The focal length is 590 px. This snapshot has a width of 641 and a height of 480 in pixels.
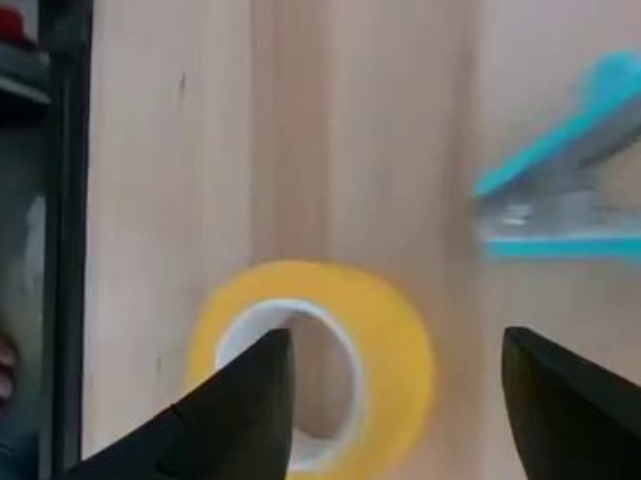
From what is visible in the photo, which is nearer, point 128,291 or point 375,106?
point 375,106

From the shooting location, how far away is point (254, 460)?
0.076 meters

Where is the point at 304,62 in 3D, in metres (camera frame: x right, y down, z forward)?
(-0.004, -0.051, 0.175)

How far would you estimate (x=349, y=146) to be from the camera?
6.55 inches

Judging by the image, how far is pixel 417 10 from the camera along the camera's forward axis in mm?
160

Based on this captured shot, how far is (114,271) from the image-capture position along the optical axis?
0.676 ft

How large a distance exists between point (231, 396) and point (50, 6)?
7.69 inches

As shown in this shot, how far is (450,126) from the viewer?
0.153 m

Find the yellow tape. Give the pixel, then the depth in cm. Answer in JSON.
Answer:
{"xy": [313, 382], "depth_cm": 16.9}

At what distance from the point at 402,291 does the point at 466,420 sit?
0.037 metres

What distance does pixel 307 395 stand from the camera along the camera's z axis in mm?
170

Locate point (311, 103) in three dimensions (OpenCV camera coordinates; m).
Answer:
(-0.002, -0.039, 0.173)

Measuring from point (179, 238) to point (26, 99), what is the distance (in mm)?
87

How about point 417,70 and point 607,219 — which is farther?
point 417,70

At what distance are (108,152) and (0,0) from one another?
69 millimetres

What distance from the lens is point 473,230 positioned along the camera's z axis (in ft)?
0.490

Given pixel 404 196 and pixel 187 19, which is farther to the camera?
pixel 187 19

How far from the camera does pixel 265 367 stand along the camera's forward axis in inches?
3.54
